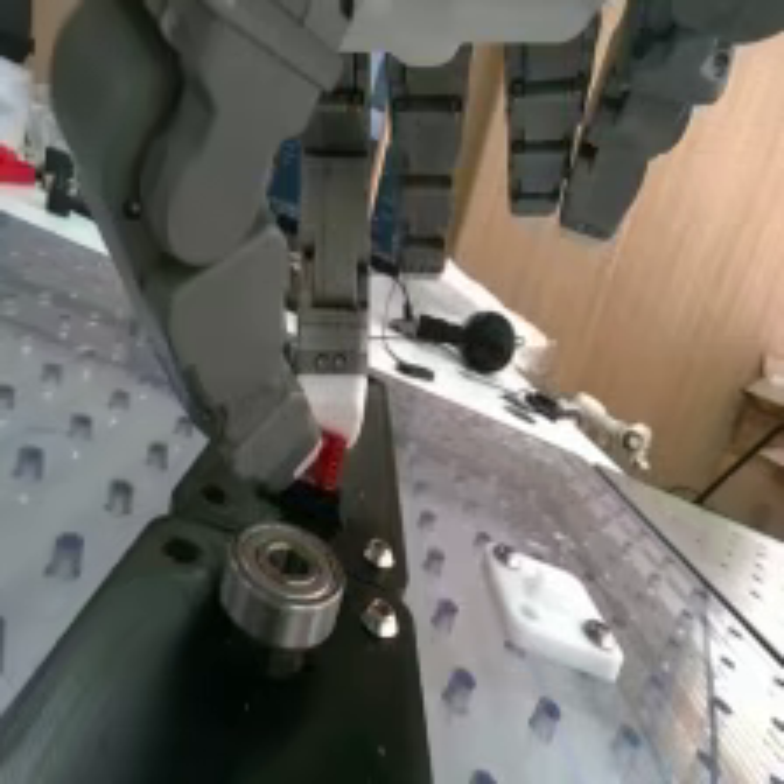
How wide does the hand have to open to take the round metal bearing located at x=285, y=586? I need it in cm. 2.2 centimeters
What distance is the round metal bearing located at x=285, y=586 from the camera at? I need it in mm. 90 millimeters
